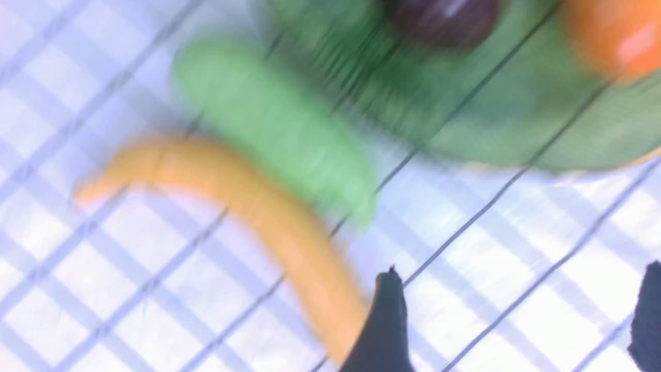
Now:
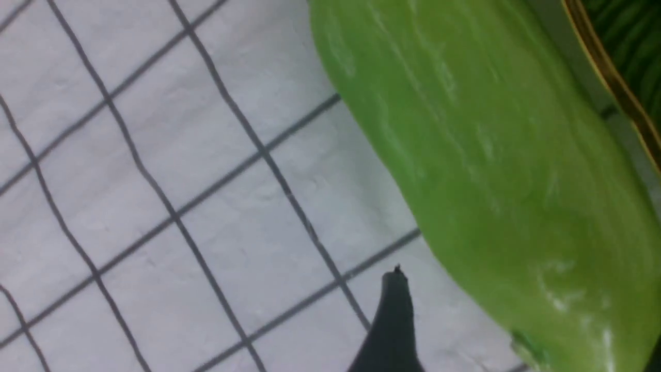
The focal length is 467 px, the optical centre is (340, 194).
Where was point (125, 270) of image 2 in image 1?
[104, 226]
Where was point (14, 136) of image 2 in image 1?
out of view
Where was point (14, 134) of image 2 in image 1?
out of view
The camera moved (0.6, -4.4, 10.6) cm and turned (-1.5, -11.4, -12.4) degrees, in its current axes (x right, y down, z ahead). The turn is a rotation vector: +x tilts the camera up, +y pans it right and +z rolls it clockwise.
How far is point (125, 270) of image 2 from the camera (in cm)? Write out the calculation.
Same point in image 1: (104, 226)
Lens distortion: small
Corrected for the turn = (104, 226) rotated by (1.5, 11.4, 12.4) degrees = (211, 174)
Disparity in y = 174 - 270 = -96 px
Pixels from centre = 174 - 194 = -20 px
Depth = (focal length · move down - pixels from centre · move ahead) / disparity = (467 · (-4.4) - (-20) · 10.6) / (-96) = (-2054.8 - (-212)) / (-96) = -1842.8 / (-96) = 19.2 cm
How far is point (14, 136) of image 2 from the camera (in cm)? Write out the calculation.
Same point in image 1: out of view, so can't triangulate
Depth by eye ≈ 20.3 cm
